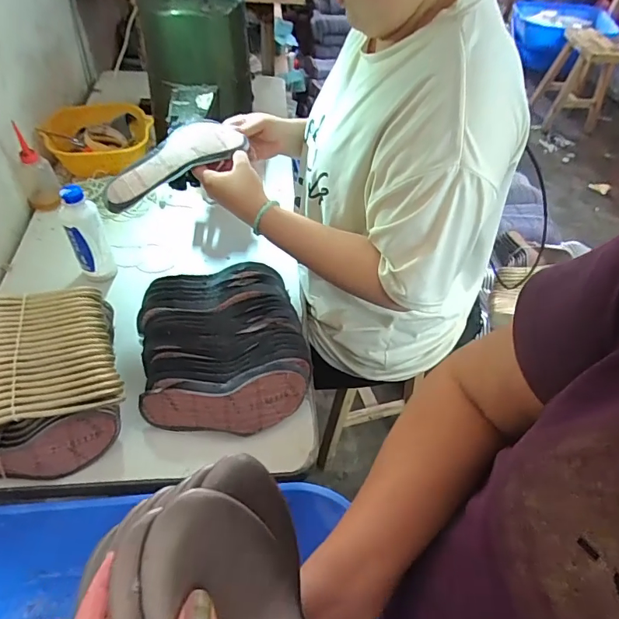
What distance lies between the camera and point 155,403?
628mm

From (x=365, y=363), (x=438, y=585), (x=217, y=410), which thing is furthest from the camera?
(x=365, y=363)

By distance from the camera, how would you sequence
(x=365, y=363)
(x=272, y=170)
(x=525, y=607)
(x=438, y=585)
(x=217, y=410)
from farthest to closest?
(x=272, y=170), (x=365, y=363), (x=217, y=410), (x=438, y=585), (x=525, y=607)

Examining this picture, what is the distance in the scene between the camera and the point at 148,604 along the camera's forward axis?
0.231 m

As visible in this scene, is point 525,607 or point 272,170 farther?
point 272,170

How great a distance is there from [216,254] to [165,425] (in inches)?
14.32

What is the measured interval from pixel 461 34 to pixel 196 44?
56.2 cm

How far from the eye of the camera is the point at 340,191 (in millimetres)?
660

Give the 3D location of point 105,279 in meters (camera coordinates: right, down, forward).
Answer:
(-0.358, -0.052, 0.806)

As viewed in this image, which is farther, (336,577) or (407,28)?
(407,28)

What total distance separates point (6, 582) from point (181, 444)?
0.294 metres

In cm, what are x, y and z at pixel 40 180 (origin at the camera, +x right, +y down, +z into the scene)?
(-52.6, -25.3, 89.8)

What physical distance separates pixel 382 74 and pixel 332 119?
0.104 m

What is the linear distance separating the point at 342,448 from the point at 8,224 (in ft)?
3.477

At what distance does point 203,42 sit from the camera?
0.880 meters

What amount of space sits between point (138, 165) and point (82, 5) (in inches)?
33.78

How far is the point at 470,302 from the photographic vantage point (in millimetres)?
825

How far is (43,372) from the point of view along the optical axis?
55.8 centimetres

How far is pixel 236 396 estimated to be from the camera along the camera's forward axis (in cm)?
61.8

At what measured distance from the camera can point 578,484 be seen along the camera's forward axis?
20.1 centimetres

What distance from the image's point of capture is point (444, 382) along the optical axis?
389 mm

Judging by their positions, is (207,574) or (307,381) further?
(307,381)

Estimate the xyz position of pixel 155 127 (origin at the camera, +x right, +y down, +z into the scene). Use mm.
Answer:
(-351, -416, 1049)
